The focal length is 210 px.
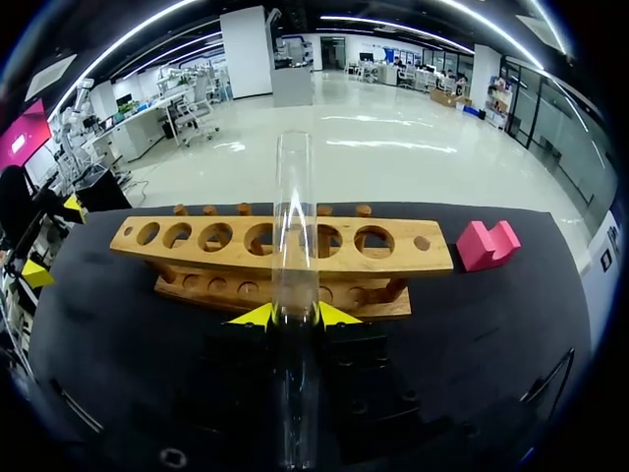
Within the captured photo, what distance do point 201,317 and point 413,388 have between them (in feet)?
0.615

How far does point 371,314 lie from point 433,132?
11.152 ft

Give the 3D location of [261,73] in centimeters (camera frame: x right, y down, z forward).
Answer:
(-88.2, -344.1, 358.1)

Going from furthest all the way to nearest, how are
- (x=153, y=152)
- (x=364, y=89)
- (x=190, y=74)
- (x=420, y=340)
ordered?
(x=364, y=89)
(x=190, y=74)
(x=153, y=152)
(x=420, y=340)

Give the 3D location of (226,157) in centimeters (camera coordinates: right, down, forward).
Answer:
(-80.3, -76.0, 202.6)

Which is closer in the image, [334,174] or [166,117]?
[334,174]

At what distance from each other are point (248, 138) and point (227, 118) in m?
1.226

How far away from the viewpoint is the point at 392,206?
0.793ft

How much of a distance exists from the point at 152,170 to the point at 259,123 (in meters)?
1.623

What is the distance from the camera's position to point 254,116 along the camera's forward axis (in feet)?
9.625

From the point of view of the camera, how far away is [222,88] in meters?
3.866

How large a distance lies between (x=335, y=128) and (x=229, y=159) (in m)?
1.376

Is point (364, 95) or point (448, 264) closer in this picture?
point (448, 264)

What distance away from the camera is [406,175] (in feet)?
5.532

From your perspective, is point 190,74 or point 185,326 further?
point 190,74

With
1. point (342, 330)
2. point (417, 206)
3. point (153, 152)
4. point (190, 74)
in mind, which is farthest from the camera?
point (190, 74)

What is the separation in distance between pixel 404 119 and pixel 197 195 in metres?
3.147

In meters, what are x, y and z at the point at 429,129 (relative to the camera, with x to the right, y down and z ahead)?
(2.006, -1.565, 2.530)

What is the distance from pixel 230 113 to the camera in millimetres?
3264

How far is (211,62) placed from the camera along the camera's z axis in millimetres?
3406

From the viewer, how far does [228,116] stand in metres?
3.124

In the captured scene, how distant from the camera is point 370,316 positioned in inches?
5.72

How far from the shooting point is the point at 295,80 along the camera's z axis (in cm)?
281.3
